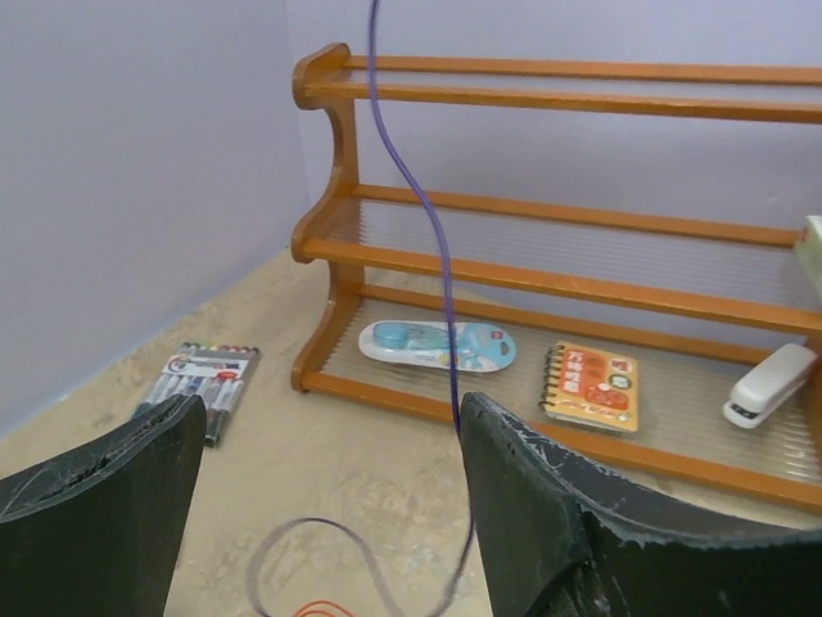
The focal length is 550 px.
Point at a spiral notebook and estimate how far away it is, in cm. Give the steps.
Location: (590, 375)
Opposite edges: (545, 378), (637, 395)
Size in the image = sqrt((637 - 545)**2 + (395 - 378)**2) = 94 px
Actual size ~ 8.5 cm
Depth = focal length * actual size / size in the image = 550 * 8.5 / 94 = 49.7 cm
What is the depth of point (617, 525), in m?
0.07
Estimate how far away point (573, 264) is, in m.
0.49
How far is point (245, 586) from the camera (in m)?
0.42
